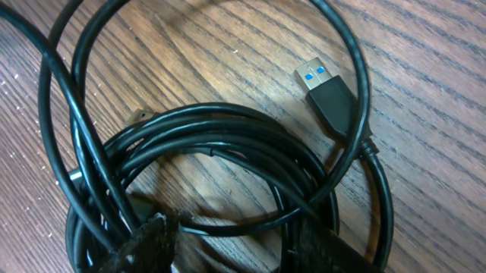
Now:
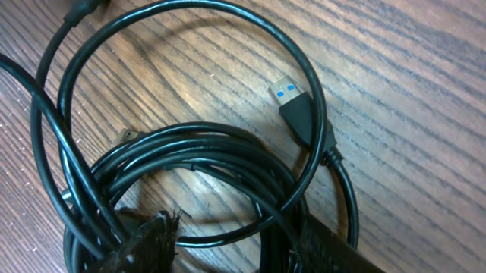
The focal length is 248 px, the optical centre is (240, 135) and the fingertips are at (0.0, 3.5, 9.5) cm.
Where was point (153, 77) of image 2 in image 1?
[171, 55]
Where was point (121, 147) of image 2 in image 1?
[136, 126]
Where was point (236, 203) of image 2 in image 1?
[260, 191]
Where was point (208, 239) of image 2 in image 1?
[230, 229]
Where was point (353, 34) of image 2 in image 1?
[396, 2]
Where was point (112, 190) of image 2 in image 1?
[124, 169]
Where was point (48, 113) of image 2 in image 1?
[60, 77]
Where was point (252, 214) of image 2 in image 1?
[277, 204]
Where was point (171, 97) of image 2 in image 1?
[191, 76]
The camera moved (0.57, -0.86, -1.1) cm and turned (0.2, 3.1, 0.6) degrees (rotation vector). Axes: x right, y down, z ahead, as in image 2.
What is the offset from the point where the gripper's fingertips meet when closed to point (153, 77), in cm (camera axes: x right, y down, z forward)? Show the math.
Match in image 1: (171, 55)
Lens distortion: small
With the camera's turn undone = (171, 55) rotated by (-0.2, -3.1, -0.6) degrees = (156, 55)
Disparity in y = 55 − 77 = -22 px
Pixels from centre = 55 − 135 = -80 px
Depth = (focal length × move down − pixels from centre × move ahead) / disparity = (248 × (-0.86) − (-80) × (-1.1)) / (-22) = (-213.28 − 88) / (-22) = -301.28 / (-22) = 13.7 cm
Right of the camera = (x − centre x) × depth / focal length = (153 − 240) × 13.7 / 248 = -4.8 cm
Down from the camera = (y − centre y) × depth / focal length = (77 − 135) × 13.7 / 248 = -3.2 cm
Offset = (right, down, depth) − fingertips = (-4.8, -3.2, 13.7) − (0.0, 3.5, 9.5) = (-4.8, -6.7, 4.2) cm
Between the fingers? no
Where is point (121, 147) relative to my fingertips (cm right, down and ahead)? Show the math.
Match in image 1: (136, 126)
Lens distortion: small
With the camera's turn undone = (136, 126) rotated by (-0.2, -3.1, -0.6) degrees = (120, 128)
Disparity in y = 128 − 147 = -19 px
Pixels from centre = 128 − 135 = -7 px
Depth = (focal length × move down − pixels from centre × move ahead) / disparity = (248 × (-0.86) − (-7) × (-1.1)) / (-19) = (-213.28 − 7.7) / (-19) = -220.98 / (-19) = 11.6 cm
Right of the camera = (x − centre x) × depth / focal length = (121 − 240) × 11.6 / 248 = -5.6 cm
Down from the camera = (y − centre y) × depth / focal length = (147 − 135) × 11.6 / 248 = 0.6 cm
Offset = (right, down, depth) − fingertips = (-5.6, 0.6, 11.6) − (0.0, 3.5, 9.5) = (-5.6, -2.9, 2.1) cm
Between the fingers? no
